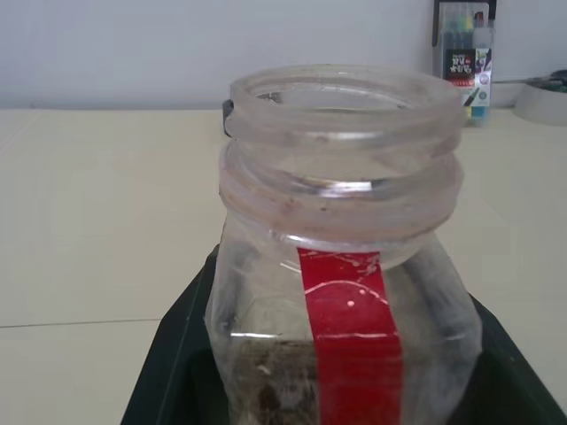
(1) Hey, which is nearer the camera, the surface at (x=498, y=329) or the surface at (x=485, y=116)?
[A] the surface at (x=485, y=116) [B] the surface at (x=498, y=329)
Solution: B
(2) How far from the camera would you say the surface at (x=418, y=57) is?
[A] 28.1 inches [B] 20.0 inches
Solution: B
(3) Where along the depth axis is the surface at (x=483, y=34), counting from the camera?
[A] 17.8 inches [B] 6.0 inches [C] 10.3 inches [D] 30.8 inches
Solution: A
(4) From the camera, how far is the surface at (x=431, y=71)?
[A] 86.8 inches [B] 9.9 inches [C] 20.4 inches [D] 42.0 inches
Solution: C
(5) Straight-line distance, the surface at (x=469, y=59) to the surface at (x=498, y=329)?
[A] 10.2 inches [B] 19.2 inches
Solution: B
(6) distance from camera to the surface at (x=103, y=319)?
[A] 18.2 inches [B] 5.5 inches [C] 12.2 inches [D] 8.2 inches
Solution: D
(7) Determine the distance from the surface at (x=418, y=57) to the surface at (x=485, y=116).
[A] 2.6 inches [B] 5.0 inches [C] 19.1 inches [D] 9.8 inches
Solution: B
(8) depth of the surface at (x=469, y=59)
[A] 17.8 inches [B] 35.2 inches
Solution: A
